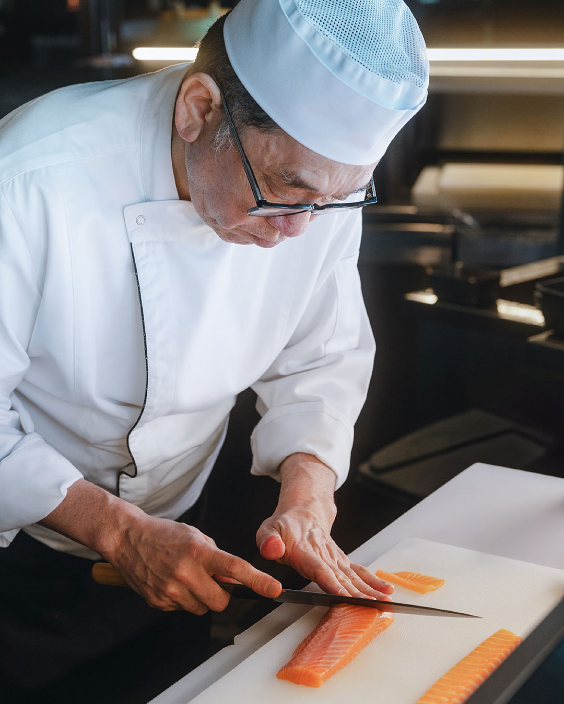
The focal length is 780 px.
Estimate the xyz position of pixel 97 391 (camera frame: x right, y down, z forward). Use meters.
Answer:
(-0.30, 0.06, 1.27)

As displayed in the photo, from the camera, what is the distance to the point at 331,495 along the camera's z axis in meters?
1.34

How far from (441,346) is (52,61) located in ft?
8.98

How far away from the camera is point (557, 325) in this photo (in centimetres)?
218

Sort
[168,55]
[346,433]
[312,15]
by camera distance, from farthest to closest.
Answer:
1. [168,55]
2. [346,433]
3. [312,15]

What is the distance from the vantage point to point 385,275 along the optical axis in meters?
3.77

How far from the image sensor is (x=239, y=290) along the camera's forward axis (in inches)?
52.3

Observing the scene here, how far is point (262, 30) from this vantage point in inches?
40.2

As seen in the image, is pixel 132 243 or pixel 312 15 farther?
pixel 132 243

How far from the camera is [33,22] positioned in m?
4.33

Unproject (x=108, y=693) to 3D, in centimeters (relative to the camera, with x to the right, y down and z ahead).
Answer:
(-29, 58, 133)

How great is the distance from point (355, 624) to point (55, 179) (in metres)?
0.74

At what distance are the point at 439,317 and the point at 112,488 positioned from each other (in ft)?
4.70

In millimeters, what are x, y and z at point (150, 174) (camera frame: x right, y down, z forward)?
(-201, -272, 1190)

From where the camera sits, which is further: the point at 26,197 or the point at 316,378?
the point at 316,378

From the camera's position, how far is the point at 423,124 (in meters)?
3.77

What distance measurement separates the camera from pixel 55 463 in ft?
3.77

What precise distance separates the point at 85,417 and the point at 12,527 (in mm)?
211

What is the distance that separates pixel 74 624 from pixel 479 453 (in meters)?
1.94

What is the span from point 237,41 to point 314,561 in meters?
0.73

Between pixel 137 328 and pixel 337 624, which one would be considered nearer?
pixel 337 624

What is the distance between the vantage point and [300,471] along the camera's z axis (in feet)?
4.40

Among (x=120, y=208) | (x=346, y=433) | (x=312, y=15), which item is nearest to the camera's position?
(x=312, y=15)
